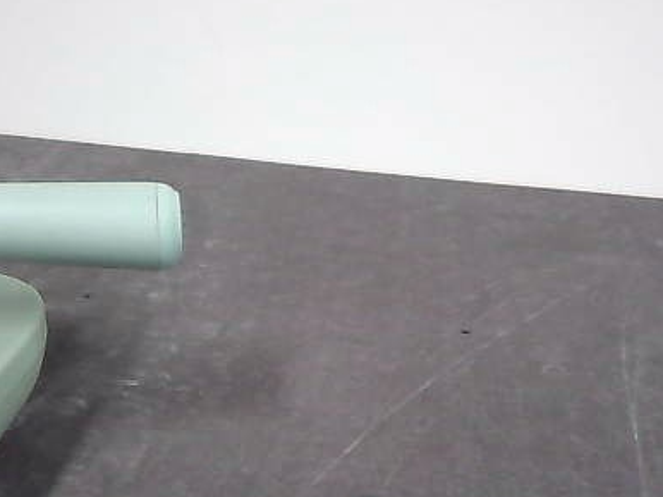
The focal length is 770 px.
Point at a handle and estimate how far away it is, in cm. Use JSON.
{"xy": [72, 222], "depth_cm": 26.8}
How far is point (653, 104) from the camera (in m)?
0.678
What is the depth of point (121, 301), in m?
0.464
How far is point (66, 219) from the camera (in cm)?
26.8
